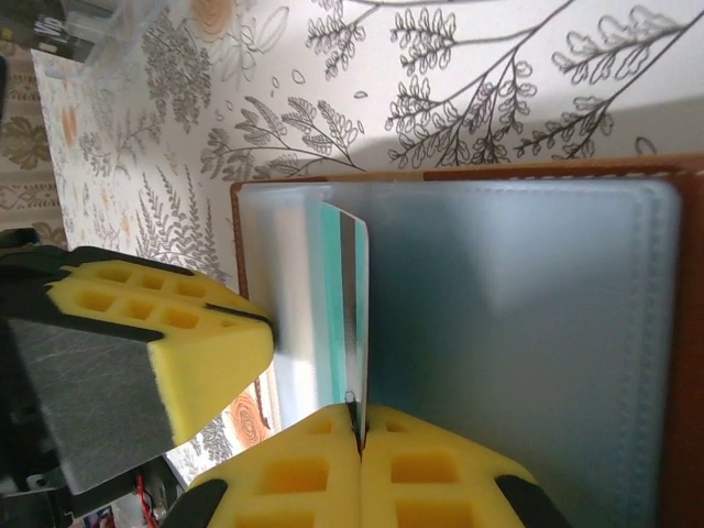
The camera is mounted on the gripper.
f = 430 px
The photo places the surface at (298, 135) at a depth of 13.7 cm.
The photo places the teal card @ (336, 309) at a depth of 11.6 cm.
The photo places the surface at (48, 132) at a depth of 51.4 cm.
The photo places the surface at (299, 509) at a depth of 5.7 cm.
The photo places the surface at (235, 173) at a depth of 17.3 cm.
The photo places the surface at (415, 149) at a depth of 10.2 cm.
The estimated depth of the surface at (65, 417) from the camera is 11.3 cm.
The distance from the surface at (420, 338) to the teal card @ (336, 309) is 2.8 cm.
